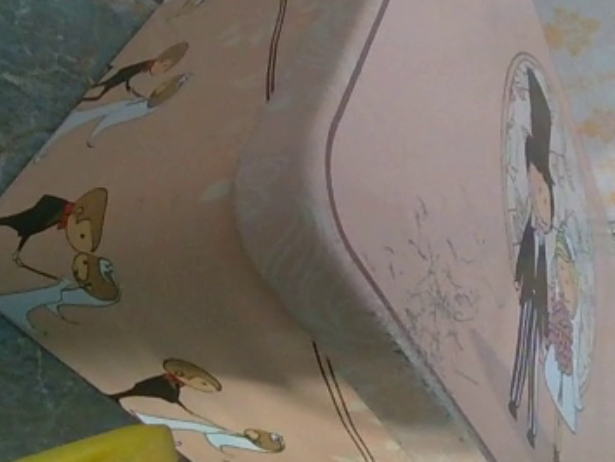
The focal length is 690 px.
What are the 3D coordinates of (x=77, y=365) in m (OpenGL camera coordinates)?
(-0.050, -0.029, -0.159)

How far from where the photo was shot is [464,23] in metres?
0.170

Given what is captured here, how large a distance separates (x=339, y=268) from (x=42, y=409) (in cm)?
8.8

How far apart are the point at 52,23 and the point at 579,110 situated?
0.604m

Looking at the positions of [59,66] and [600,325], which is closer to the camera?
[59,66]

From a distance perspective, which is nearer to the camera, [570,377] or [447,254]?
[447,254]

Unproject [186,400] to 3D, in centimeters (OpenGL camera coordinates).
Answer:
(-2.6, -3.7, -15.5)

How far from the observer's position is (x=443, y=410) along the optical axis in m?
0.125

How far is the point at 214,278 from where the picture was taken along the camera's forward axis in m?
0.112

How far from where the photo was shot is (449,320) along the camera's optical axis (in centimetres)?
13.2

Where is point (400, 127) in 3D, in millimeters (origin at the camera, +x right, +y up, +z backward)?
(18, 19, -127)

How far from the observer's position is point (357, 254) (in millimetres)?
106

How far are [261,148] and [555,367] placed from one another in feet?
0.433

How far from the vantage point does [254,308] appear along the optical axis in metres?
0.114

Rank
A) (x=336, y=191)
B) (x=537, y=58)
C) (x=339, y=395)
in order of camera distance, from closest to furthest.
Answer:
(x=336, y=191), (x=339, y=395), (x=537, y=58)

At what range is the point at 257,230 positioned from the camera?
0.336ft

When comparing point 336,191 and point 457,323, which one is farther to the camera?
point 457,323

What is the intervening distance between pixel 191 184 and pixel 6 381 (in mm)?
69

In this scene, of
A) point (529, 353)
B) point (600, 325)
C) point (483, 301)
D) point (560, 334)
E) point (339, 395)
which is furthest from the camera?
point (600, 325)

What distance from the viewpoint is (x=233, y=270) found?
10.9 centimetres

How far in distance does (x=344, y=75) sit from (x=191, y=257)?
3.9 centimetres

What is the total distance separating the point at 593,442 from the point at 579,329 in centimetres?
3.8

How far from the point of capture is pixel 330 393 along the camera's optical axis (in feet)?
0.425
